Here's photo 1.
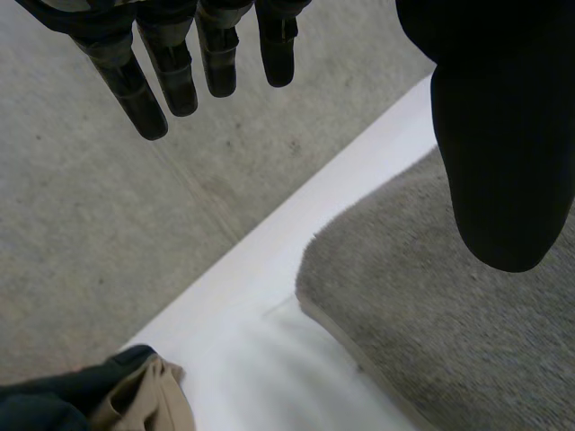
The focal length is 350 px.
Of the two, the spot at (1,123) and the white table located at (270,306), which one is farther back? The spot at (1,123).
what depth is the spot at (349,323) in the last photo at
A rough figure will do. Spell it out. Two hundred fifty-two millimetres.
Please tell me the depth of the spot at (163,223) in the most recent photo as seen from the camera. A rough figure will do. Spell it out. Five hundred eighty-six millimetres.
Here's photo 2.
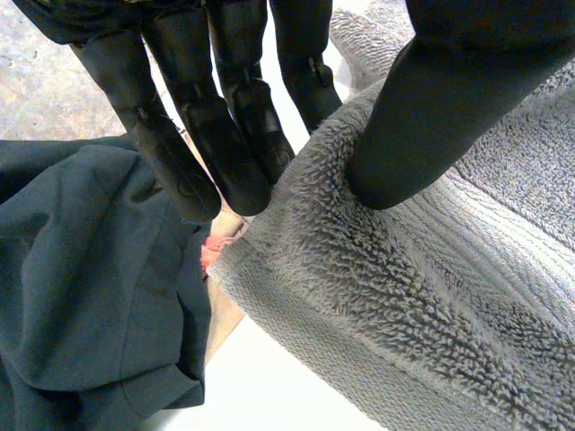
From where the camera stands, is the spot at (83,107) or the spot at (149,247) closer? The spot at (149,247).
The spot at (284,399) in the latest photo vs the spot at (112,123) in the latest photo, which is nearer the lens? The spot at (284,399) in the latest photo.
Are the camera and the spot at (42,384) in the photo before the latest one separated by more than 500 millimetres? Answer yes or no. No.
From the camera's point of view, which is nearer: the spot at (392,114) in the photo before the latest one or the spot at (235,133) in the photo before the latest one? The spot at (235,133) in the photo before the latest one.
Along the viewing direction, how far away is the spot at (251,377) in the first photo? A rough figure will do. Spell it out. Two hundred ninety-three millimetres.
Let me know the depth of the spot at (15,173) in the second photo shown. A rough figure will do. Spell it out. Two hundred eleven millimetres.
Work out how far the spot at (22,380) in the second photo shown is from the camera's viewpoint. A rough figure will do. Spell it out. One hundred ninety-two millimetres.
